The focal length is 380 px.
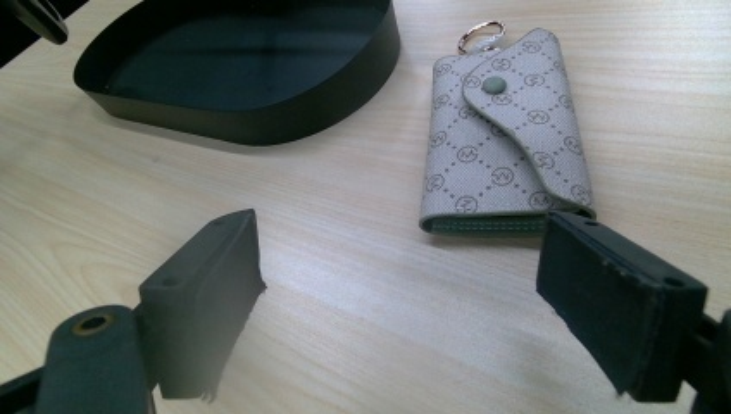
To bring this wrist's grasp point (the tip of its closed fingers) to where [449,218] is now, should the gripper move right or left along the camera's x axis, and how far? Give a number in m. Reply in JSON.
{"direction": "right", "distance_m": 0.026}

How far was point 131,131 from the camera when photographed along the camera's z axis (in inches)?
11.36

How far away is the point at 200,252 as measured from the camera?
74 mm

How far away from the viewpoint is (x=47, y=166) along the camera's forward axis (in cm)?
29.6

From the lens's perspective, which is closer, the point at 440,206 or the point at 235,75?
the point at 440,206

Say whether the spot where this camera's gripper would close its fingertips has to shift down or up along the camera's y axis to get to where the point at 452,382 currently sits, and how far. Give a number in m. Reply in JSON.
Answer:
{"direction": "down", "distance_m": 0.056}

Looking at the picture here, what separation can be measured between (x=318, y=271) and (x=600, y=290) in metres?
0.121

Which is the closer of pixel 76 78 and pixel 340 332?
pixel 340 332

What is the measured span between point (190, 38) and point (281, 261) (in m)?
0.277

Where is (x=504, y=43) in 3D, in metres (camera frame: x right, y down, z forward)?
(0.084, -0.098, 0.225)

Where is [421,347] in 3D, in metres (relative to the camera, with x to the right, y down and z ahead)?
(0.021, 0.053, 0.142)

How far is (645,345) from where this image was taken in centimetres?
6.4

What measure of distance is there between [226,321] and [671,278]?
8.3 cm

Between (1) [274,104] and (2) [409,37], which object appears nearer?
(1) [274,104]

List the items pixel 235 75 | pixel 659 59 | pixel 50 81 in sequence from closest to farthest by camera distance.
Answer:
pixel 659 59
pixel 235 75
pixel 50 81

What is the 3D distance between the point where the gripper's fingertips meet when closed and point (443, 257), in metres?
0.055

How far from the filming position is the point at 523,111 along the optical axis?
6.16 inches

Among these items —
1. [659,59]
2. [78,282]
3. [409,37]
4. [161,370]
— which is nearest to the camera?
[161,370]

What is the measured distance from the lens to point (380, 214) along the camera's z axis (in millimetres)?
181

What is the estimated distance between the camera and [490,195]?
0.147m

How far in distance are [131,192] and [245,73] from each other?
0.389 feet

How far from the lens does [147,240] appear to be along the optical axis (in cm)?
21.5

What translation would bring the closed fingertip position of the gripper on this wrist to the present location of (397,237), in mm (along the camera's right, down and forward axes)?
(6, 7, 59)

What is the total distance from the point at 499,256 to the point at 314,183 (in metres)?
0.102

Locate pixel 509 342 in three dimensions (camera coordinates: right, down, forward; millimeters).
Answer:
(52, 49, 134)

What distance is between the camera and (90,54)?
13.21 inches

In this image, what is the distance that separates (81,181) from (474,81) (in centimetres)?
27.6
